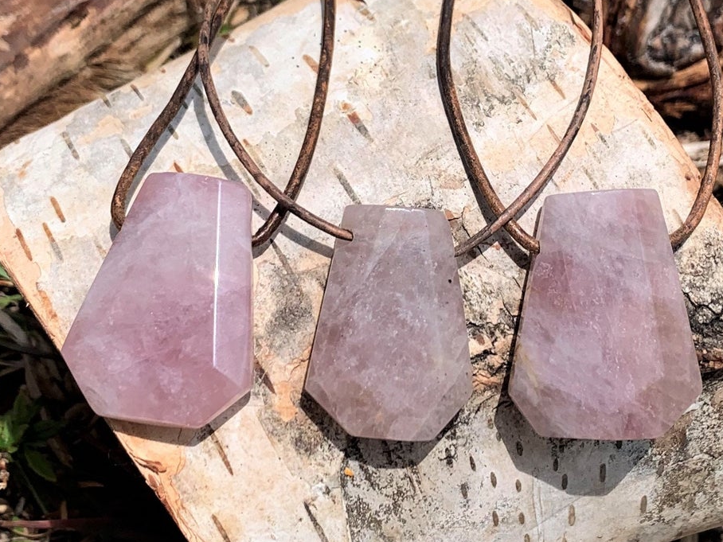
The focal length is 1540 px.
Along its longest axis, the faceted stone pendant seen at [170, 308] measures 1.3 inches.
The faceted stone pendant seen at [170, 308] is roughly 0.9 inches across.
